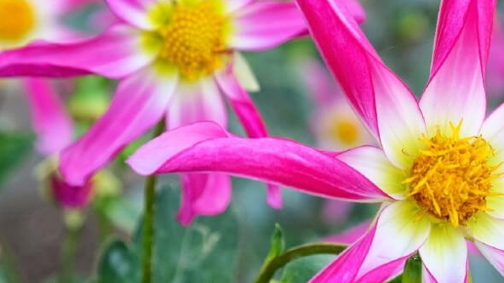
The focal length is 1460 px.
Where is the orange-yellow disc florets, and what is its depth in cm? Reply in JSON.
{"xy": [452, 176], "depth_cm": 29.7}
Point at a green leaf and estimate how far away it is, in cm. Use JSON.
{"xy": [174, 279], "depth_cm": 34.7}
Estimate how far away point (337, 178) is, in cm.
27.0
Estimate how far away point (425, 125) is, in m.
0.306
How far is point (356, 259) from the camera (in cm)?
27.0
